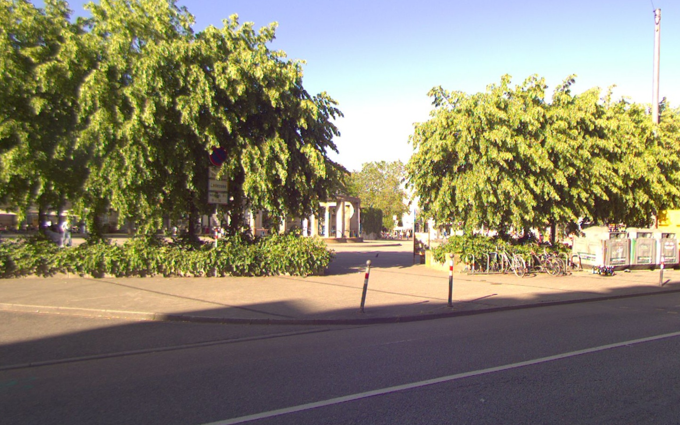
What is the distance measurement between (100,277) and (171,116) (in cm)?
453

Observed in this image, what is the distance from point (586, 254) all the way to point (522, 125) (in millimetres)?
5279

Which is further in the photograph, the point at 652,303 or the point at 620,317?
the point at 652,303

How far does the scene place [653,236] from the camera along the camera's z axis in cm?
1712

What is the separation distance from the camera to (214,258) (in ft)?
44.7

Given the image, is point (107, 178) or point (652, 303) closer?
point (652, 303)

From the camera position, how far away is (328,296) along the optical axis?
398 inches

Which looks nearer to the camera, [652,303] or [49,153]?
[652,303]

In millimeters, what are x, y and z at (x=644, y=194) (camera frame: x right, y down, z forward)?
(12273, -710, 17523)

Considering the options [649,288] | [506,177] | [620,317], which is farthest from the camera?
[506,177]

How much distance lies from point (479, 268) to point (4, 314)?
12.7 metres

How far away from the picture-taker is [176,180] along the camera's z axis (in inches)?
546

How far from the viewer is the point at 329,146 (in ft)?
50.4

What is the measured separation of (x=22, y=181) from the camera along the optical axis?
1505 centimetres

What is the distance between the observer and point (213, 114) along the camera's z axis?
13.3m

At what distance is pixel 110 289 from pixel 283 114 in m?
6.67

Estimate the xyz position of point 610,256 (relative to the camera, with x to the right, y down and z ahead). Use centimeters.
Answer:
(1001, 155, 1612)

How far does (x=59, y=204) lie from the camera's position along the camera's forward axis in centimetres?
1358

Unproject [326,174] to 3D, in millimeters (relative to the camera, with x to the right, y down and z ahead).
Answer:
(-399, -1168, 14893)

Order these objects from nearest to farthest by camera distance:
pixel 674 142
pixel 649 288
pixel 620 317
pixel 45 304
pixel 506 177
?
pixel 620 317, pixel 45 304, pixel 649 288, pixel 506 177, pixel 674 142

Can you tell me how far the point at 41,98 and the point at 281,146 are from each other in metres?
5.94

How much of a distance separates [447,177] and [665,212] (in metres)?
10.7

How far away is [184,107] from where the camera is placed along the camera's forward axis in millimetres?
12320
